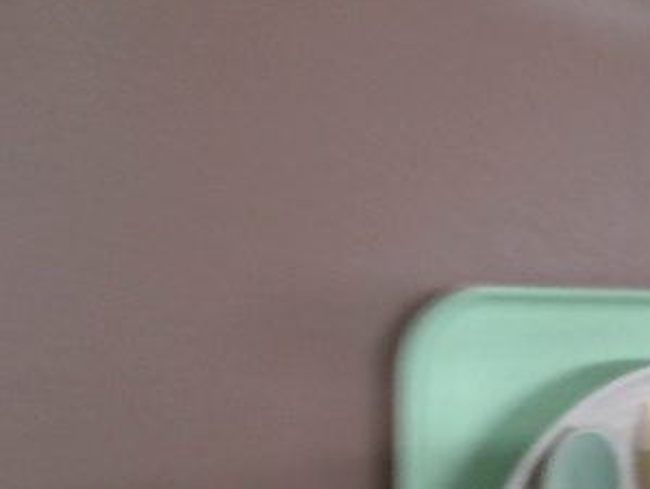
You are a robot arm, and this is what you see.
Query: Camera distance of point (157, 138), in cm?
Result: Point (157, 138) sits about 32.2 cm away.
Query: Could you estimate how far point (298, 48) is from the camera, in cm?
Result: The camera is 33.4 cm from point (298, 48).
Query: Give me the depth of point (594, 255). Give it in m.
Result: The camera is 0.350 m from point (594, 255).
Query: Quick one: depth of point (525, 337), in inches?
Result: About 13.3 in.
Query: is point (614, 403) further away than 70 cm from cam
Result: No
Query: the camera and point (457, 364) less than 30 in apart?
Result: Yes
